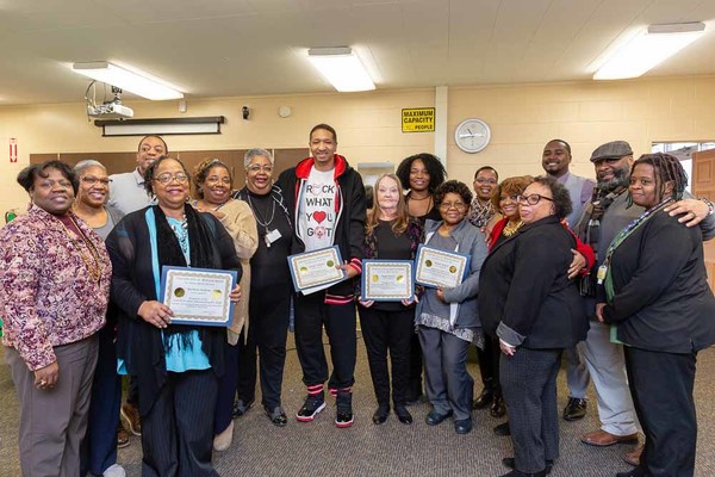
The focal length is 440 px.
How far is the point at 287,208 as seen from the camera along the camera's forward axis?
2678mm

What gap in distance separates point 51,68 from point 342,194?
14.7 ft

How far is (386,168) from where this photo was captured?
605 centimetres

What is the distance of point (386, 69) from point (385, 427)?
392cm

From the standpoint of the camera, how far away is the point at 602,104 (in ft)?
18.3

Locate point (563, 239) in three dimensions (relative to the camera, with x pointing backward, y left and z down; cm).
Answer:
(-195, -91, 0)

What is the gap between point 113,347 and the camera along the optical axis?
6.96ft

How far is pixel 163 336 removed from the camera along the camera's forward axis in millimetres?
1852

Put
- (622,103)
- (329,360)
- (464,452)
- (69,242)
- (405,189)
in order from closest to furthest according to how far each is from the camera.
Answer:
(69,242), (464,452), (405,189), (329,360), (622,103)

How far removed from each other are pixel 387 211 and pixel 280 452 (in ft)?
4.90

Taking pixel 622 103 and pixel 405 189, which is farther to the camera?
pixel 622 103

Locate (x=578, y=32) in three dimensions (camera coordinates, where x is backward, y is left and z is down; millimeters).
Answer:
(-4012, -2006, -1866)

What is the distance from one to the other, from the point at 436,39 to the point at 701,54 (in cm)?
289

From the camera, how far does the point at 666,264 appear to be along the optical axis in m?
1.79

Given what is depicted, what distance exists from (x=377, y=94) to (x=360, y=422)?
178 inches

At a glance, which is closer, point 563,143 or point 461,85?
point 563,143

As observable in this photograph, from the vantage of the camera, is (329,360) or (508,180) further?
(329,360)

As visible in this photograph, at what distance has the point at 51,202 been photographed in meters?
1.77

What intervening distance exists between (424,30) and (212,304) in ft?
10.6

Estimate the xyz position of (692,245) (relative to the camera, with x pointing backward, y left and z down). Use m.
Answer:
(-1.82, -1.38, 0.03)

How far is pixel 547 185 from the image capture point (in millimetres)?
2008

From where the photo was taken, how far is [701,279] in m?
1.87

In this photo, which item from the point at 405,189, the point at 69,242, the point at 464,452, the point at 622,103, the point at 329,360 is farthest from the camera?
the point at 622,103
